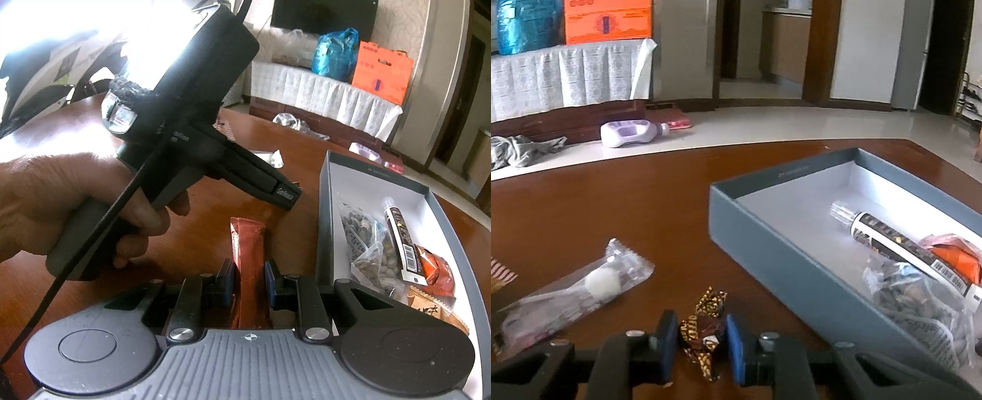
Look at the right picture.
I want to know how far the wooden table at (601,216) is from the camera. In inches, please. 10.2 in
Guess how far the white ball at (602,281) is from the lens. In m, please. 0.190 m
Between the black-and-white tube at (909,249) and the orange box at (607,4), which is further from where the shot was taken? the orange box
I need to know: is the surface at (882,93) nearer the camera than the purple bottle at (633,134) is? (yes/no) no
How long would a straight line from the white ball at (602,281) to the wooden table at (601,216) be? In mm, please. 82 mm
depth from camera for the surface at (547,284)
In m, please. 0.187 m
